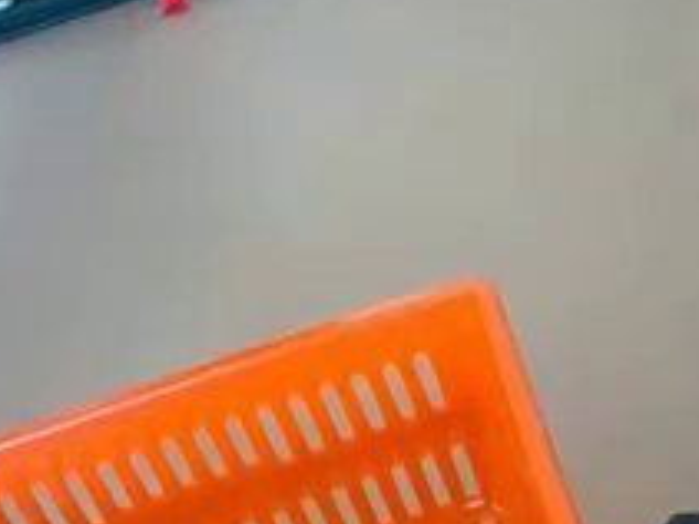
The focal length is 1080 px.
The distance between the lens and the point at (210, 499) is 240 millimeters.
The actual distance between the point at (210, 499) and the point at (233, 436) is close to 16 millimeters.
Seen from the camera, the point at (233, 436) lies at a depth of 236 millimeters.
